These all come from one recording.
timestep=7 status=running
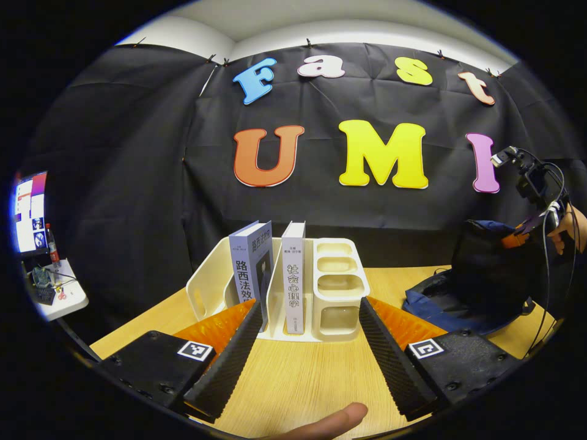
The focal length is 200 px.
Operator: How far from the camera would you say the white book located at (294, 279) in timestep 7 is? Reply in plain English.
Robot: The depth is 31.7 centimeters.
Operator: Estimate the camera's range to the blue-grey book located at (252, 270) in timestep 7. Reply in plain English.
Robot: It's 32.2 centimeters away.
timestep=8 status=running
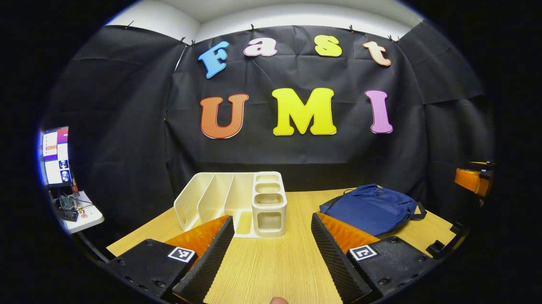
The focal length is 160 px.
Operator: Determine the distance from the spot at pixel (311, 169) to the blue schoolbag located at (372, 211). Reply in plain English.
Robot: Looks like 43.4 centimeters.
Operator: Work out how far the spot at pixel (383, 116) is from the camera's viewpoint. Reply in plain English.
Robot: I'd say 65.9 centimeters.
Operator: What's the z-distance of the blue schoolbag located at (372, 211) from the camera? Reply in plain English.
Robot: Roughly 39.0 centimeters.
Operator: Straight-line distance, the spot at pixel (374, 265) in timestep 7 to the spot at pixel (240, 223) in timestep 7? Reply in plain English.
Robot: My estimate is 57.4 centimeters.
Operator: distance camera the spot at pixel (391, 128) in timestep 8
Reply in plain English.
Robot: The spot at pixel (391, 128) in timestep 8 sits about 65.3 centimeters away.
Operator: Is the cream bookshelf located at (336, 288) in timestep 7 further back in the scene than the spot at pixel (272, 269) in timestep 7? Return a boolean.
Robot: false
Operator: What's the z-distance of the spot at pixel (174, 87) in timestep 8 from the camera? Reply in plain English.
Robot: I'd estimate 80.6 centimeters.
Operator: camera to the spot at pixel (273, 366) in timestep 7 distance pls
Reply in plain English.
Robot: Maybe 23.6 centimeters.
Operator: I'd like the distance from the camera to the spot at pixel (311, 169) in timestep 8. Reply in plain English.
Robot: Roughly 78.8 centimeters from the viewpoint.
